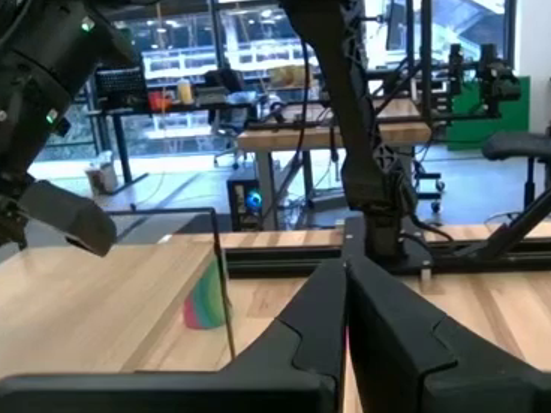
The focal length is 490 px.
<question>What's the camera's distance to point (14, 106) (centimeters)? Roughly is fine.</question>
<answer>27 cm</answer>
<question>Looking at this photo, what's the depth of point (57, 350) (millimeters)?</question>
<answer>302 mm</answer>
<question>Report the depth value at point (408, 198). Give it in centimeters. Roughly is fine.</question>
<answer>69 cm</answer>
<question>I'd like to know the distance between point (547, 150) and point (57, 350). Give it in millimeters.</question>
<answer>2364 mm</answer>
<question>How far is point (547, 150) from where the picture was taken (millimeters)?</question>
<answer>2179 mm</answer>
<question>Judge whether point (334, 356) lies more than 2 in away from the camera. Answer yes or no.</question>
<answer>yes</answer>
